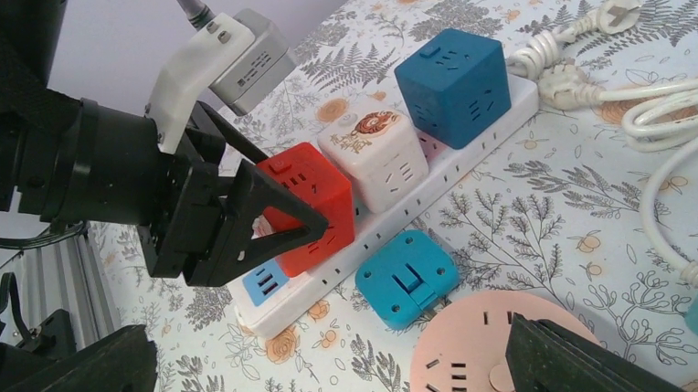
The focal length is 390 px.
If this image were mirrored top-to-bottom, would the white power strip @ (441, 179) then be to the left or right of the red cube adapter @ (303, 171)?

right

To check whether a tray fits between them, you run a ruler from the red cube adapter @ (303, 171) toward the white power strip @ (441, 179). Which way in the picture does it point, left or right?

right

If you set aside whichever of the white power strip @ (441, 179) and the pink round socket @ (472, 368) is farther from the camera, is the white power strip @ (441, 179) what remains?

no

